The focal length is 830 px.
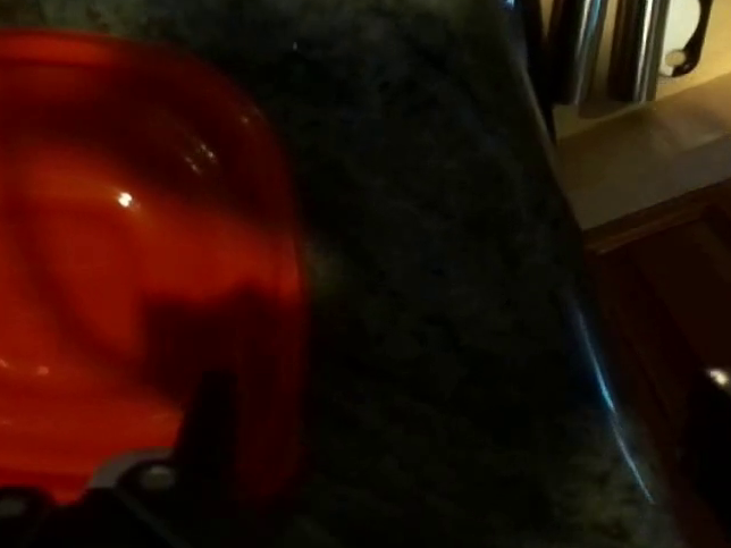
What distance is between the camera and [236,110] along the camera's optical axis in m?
0.224

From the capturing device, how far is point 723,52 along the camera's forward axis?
38.1 cm

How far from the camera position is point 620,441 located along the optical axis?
11.05 inches

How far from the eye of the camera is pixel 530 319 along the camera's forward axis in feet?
0.857

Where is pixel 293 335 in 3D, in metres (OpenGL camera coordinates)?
(-0.022, -0.019, -0.249)

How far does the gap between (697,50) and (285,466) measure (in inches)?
10.12

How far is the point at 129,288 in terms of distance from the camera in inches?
9.98

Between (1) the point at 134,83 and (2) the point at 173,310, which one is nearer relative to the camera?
(1) the point at 134,83

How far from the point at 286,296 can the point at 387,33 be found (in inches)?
3.10

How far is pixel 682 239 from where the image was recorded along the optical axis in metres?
0.964

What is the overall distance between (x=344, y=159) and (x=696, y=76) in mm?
217

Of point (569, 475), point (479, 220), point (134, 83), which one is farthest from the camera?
point (569, 475)

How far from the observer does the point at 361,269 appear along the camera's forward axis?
10.01 inches

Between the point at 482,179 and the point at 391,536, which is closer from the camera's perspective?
the point at 482,179

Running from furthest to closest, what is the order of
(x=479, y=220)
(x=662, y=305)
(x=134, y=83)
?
(x=662, y=305) > (x=479, y=220) > (x=134, y=83)

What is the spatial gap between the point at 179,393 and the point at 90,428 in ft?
0.118

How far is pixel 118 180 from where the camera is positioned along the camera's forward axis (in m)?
0.238

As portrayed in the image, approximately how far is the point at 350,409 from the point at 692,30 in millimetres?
230

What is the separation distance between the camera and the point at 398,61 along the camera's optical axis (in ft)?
0.751

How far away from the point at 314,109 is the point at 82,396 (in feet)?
0.405

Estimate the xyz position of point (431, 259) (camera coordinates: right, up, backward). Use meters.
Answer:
(0.020, 0.004, -0.253)

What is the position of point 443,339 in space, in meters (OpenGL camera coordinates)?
(0.024, -0.021, -0.264)

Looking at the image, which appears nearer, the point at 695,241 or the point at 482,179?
the point at 482,179
